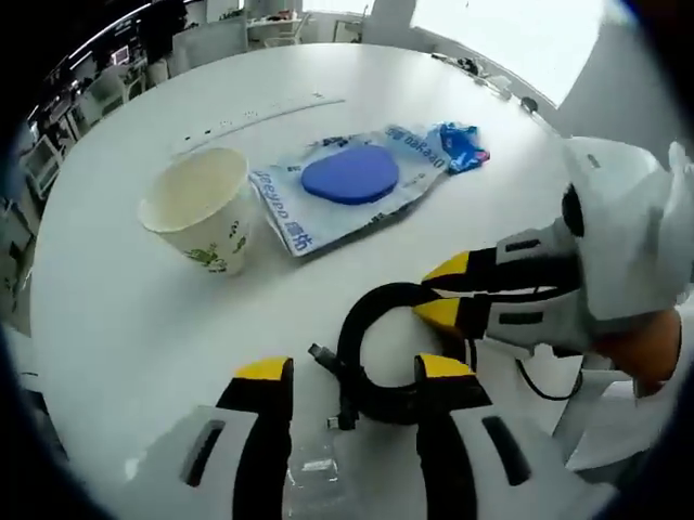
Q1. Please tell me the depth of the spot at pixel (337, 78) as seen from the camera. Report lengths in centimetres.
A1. The spot at pixel (337, 78) sits about 39 cm away.

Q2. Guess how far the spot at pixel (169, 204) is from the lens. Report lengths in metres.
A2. It's roughly 0.11 m from the lens.

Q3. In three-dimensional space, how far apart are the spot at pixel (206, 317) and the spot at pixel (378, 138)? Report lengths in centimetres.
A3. The distance is about 27 cm.

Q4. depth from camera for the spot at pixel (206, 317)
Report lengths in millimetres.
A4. It's 144 mm away.

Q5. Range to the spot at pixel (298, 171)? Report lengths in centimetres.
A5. 21 cm or so.

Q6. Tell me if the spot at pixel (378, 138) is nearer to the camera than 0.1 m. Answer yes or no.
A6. No.

